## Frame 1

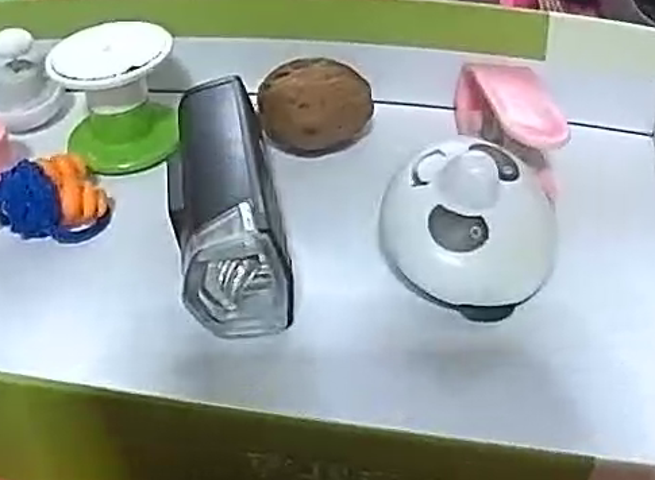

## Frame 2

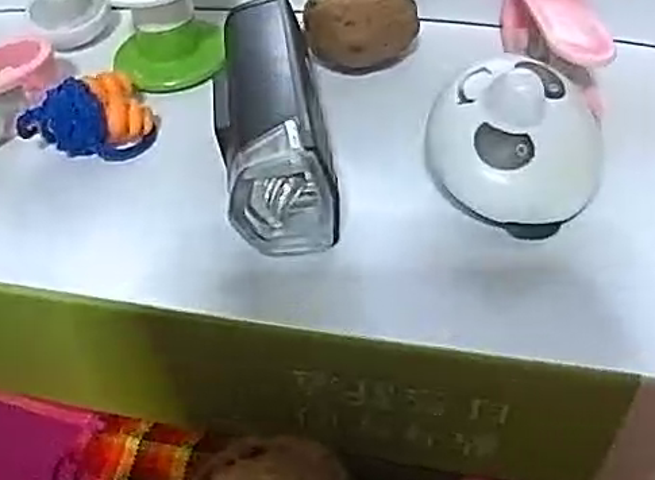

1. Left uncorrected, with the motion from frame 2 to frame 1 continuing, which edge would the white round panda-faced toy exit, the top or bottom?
Bottom
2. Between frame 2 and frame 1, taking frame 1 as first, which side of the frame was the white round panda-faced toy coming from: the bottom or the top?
The bottom
